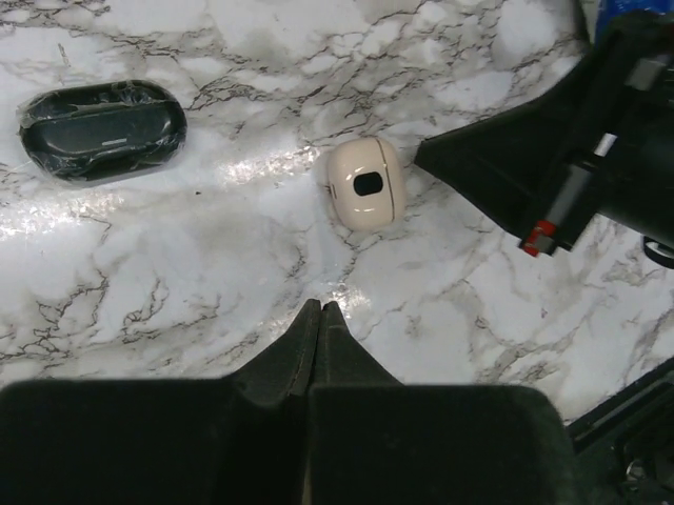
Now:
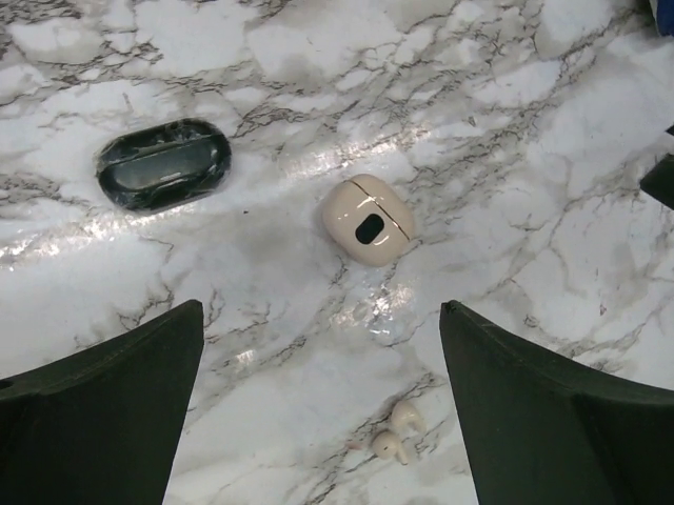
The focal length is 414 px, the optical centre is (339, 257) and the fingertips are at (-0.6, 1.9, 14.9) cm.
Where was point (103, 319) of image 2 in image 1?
[17, 308]
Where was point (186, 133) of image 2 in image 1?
[137, 95]
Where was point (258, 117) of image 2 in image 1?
[217, 91]
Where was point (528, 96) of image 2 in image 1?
[484, 102]
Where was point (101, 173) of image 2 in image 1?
[27, 129]
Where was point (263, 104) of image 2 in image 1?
[223, 78]
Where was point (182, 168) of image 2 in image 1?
[129, 134]
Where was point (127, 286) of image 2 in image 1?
[51, 270]
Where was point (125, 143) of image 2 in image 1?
[60, 98]
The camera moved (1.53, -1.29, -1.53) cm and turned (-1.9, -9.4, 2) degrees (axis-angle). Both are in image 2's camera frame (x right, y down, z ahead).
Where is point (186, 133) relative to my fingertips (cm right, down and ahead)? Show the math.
Match in image 1: (137, 95)
Lens distortion: small
With the camera's turn undone = (137, 95) rotated by (1.9, 9.4, -2) degrees = (208, 96)
Parallax in y = 96 - 133 = -37 px
Pixels from centre = 96 - 257 = -161 px
Depth = (focal length * move down - pixels from centre * move ahead) / parallax = (414 * (-1.29) - (-161) * (-1.53)) / (-37) = (-534.06 - 246.33) / (-37) = -780.39 / (-37) = 21.1 cm
Right of the camera = (x - centre x) * depth / focal length = (186 - 339) * 21.1 / 414 = -7.8 cm
Down from the camera = (y - centre y) * depth / focal length = (133 - 257) * 21.1 / 414 = -6.3 cm
From the fingertips = (right, down, depth) - fingertips = (-7.8, -6.3, 21.1) - (-0.6, 1.9, 14.9) = (-7.2, -8.2, 6.2) cm
Between the fingers? no
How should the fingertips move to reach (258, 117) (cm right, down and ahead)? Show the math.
Match in image 1: (217, 91)
Lens distortion: small
With the camera's turn undone = (217, 91) rotated by (1.9, 9.4, -2) degrees = (281, 84)
Parallax in y = 84 - 117 = -33 px
Pixels from centre = 84 - 257 = -173 px
Depth = (focal length * move down - pixels from centre * move ahead) / parallax = (414 * (-1.29) - (-173) * (-1.53)) / (-33) = (-534.06 - 264.69) / (-33) = -798.75 / (-33) = 24.2 cm
Right of the camera = (x - centre x) * depth / focal length = (258 - 339) * 24.2 / 414 = -4.7 cm
Down from the camera = (y - centre y) * depth / focal length = (117 - 257) * 24.2 / 414 = -8.2 cm
From the fingertips = (right, down, depth) - fingertips = (-4.7, -8.2, 24.2) - (-0.6, 1.9, 14.9) = (-4.1, -10.1, 9.3) cm
Between the fingers? no
